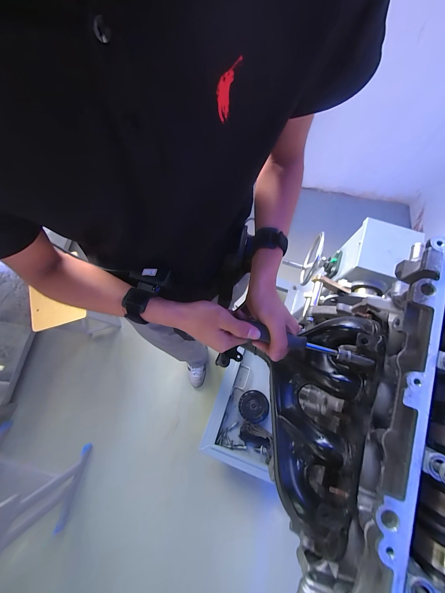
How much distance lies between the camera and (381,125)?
132.4cm

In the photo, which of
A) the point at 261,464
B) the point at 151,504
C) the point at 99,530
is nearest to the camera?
the point at 261,464

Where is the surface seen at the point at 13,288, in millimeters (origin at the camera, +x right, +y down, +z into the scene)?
(-1221, -45, 1347)

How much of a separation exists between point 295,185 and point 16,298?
1632mm

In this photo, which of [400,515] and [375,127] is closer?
[400,515]

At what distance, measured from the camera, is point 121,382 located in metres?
1.368

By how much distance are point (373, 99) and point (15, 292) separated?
2.264 metres

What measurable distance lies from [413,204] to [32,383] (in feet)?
8.175

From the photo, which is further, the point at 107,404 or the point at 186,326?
the point at 107,404

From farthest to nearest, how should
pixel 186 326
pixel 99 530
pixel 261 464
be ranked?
pixel 99 530 → pixel 261 464 → pixel 186 326

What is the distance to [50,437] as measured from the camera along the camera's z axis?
44.42 inches

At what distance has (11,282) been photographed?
54.00 inches

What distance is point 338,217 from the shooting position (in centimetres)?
151.7

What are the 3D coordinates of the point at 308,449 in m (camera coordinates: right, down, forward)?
(0.114, 0.205, 0.309)

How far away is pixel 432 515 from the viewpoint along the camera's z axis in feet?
0.626

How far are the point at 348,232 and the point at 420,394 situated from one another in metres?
1.492

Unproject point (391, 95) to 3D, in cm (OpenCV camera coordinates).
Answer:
(87.1, -104.0, 119.3)

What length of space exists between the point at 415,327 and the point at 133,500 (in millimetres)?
1607

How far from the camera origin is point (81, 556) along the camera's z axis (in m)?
1.102

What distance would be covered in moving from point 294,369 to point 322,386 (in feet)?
0.150

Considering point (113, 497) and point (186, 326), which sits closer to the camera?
point (186, 326)

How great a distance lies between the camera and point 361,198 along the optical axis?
5.012 feet

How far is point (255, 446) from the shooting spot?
1062 mm
